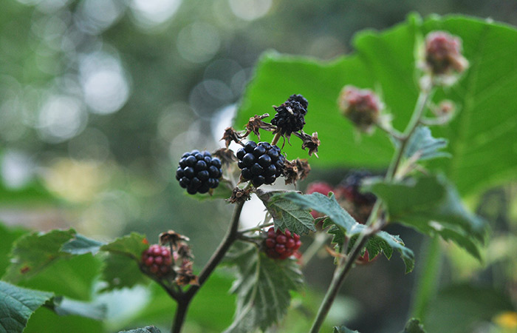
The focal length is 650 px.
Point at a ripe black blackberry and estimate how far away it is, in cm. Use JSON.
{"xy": [260, 163], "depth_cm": 24.3}
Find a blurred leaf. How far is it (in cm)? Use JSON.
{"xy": [351, 226], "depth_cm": 24.0}
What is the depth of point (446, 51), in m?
0.343
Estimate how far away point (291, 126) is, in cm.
25.1
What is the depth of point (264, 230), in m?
0.261
